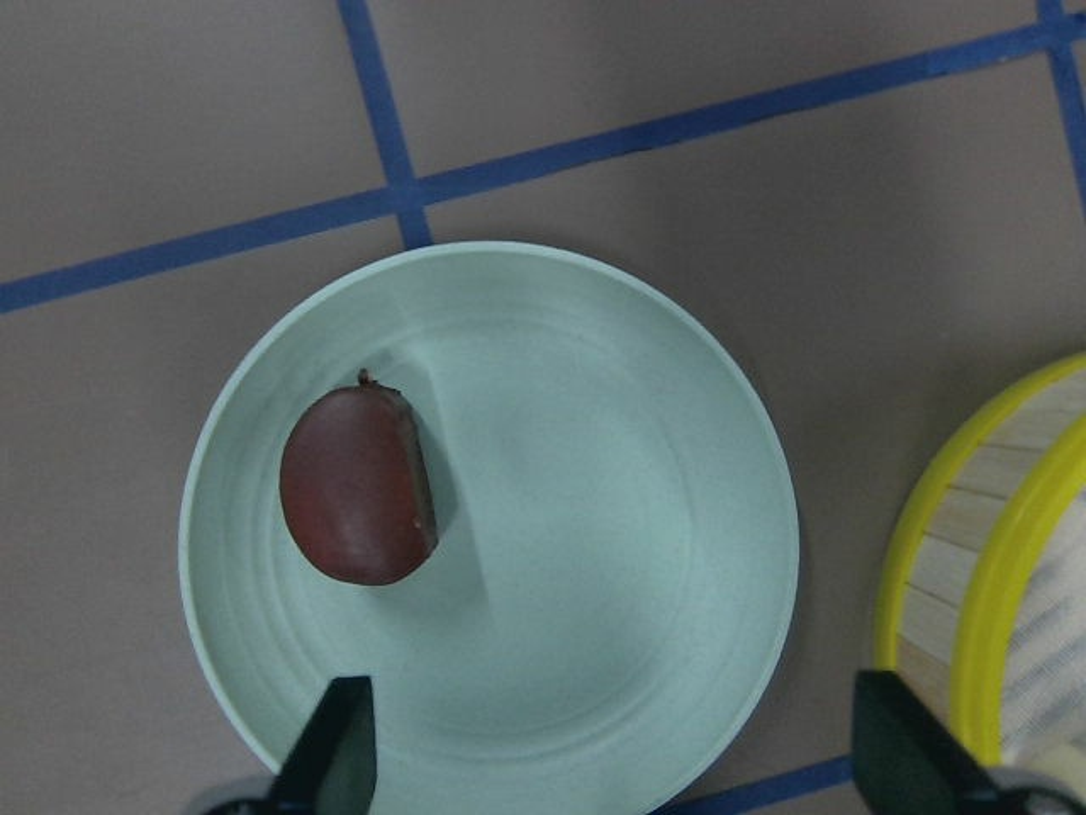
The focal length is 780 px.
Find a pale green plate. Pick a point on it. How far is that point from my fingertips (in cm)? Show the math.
Where the fingertips would meet: pixel (608, 692), depth ≈ 16.0 cm
Pale green plate: pixel (645, 510), depth ≈ 27.6 cm
Ahead = object depth - fingertip depth = 27.6 - 16.0 = 11.6 cm
Right of the fingertips ≈ 2.2 cm
Down from the fingertips ≈ -2.2 cm
Distance = √(ahead² + right² + down²) = √(11.6² + 2.2² + (-2.2)²) = 12.0 cm
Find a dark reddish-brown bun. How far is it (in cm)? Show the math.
Pixel: (357, 505)
Edge pixels: (333, 391), (375, 585)
Span in pixels = √((375 - 333)² + (585 - 391)²) = 198 px
True span ≈ 6.0 cm
Distance from the camera = focal length · true span / span in pixels = 780 · 6.0 / 198 = 23.6 cm
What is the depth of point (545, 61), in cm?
27.4
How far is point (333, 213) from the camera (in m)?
0.271
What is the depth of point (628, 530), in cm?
27.6
